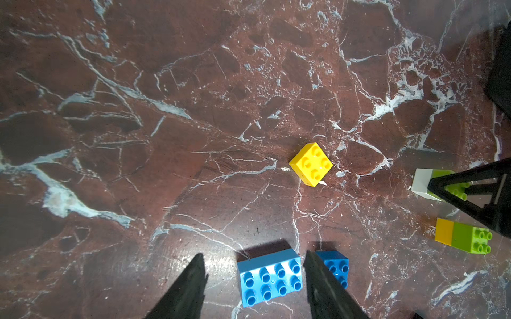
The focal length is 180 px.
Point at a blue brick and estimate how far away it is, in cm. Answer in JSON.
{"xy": [270, 274], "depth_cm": 17.6}
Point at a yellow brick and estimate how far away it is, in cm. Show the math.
Pixel: (311, 164)
Edge pixels: (298, 152), (324, 175)
Span in the image = sqrt((324 - 298)**2 + (175 - 152)**2) = 35 px
Physical span ~ 3.5 cm
Distance from the camera = focal length * physical span / span in the image = 180 * 3.5 / 35 = 18.0 cm
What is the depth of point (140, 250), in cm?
16.3
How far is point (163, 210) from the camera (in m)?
0.17
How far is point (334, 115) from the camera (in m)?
0.22
